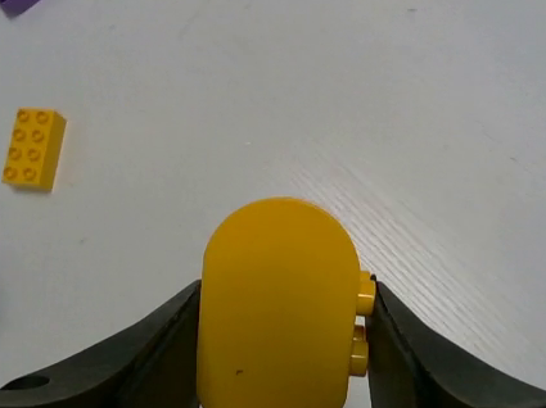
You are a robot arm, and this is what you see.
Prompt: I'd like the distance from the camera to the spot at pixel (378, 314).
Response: 11.6 cm

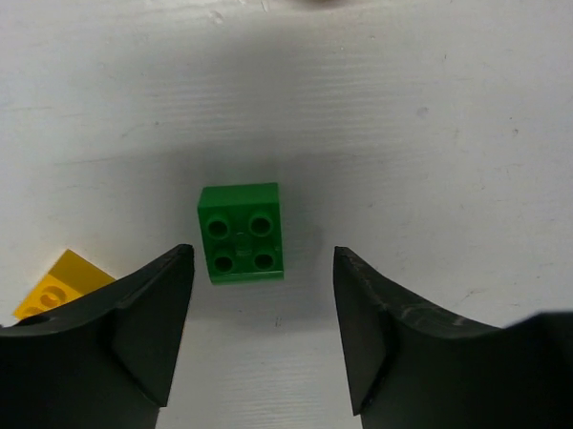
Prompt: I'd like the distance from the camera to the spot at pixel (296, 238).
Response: 17.3 cm

